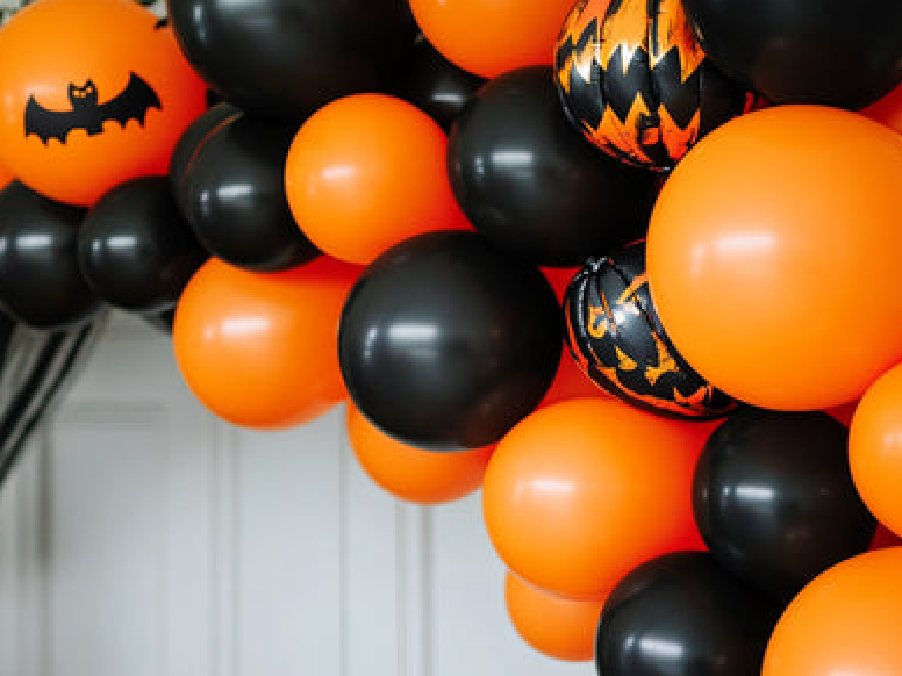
Prompt: how wide would u say the glossy black balloon at [449, 340] is
Response: 0.7 feet

Prompt: From where this photo was taken, how far away is the orange and black patterned balloon at [633, 340]?
Response: 5.3 feet

